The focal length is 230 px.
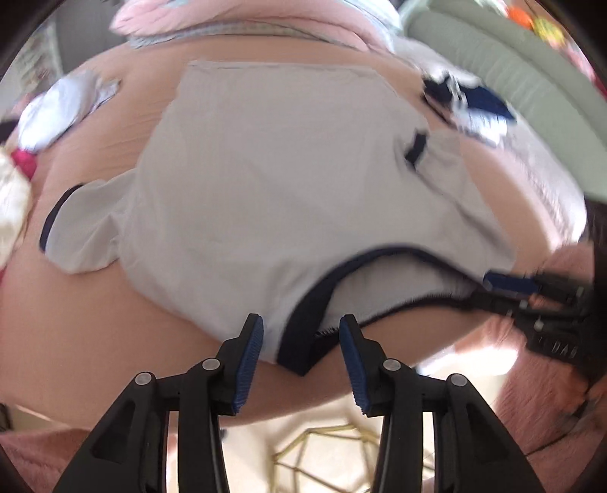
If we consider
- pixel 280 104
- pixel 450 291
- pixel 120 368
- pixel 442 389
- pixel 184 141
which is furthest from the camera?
pixel 280 104

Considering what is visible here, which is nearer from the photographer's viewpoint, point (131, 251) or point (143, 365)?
point (143, 365)

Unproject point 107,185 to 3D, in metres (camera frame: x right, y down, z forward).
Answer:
(-0.186, -0.072, 0.159)

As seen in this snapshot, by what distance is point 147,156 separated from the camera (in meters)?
0.177

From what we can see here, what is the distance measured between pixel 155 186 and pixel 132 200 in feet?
0.078

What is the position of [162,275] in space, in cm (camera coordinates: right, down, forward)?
(-9.2, 1.0, 13.6)

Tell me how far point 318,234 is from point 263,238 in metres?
0.039

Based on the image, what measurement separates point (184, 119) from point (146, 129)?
48mm

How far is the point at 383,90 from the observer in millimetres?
328

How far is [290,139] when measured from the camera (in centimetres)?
20.9

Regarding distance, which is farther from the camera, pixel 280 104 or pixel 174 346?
pixel 280 104

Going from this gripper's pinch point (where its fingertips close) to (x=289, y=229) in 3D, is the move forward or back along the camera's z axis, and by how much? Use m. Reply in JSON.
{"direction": "forward", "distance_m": 0.032}

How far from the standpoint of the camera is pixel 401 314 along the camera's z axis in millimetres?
152

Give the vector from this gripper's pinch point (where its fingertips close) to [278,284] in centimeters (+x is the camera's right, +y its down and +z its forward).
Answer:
(-1.3, -1.9, 1.4)

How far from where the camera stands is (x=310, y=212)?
0.564ft

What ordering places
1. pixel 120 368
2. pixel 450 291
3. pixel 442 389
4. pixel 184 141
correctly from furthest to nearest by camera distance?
pixel 184 141 → pixel 450 291 → pixel 120 368 → pixel 442 389

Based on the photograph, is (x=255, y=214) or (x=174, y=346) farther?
(x=255, y=214)

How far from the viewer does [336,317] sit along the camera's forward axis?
14.3 cm

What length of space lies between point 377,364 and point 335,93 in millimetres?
359

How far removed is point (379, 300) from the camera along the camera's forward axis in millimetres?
152

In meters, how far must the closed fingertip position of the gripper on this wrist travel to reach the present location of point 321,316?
0.014

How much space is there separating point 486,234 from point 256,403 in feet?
0.899

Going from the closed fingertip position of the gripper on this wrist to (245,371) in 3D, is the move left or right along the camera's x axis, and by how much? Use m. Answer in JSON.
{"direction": "left", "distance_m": 0.021}

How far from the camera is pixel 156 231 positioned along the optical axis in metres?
0.147

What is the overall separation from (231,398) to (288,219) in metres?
0.126

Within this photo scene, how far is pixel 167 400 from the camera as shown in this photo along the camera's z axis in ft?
0.204

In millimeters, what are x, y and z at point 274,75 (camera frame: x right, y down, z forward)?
(-41, -298, 289)
